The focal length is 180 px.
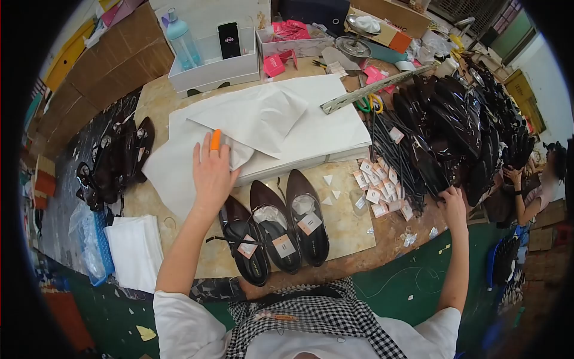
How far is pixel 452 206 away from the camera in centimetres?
35.1

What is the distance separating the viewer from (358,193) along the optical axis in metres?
0.49

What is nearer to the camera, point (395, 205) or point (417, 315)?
point (395, 205)

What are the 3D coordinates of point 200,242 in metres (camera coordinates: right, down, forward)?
(-0.189, 0.120, 0.298)

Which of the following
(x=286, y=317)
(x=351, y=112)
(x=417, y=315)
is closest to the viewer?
(x=286, y=317)

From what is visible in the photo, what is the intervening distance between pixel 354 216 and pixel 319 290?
21.4 centimetres

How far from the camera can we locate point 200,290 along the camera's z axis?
39.5 centimetres

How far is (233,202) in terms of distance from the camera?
1.491ft

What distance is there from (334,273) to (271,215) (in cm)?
22.9

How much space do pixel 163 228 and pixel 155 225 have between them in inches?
1.12

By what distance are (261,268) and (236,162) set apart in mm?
262

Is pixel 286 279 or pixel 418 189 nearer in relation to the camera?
pixel 286 279

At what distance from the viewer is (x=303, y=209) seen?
435mm

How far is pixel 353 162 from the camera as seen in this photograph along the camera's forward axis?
1.670ft

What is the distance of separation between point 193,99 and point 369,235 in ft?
2.31

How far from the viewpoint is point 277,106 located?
0.38 m

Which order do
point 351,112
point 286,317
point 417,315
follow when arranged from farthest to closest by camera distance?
point 417,315 > point 351,112 > point 286,317

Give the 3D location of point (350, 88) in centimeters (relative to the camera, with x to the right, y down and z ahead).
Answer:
(18.7, -33.4, 60.2)

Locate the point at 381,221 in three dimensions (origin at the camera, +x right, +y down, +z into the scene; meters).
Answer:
(0.235, 0.122, 0.486)

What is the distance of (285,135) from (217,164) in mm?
172

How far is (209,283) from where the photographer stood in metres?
0.41

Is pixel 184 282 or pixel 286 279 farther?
pixel 286 279

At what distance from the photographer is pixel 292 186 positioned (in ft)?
1.49
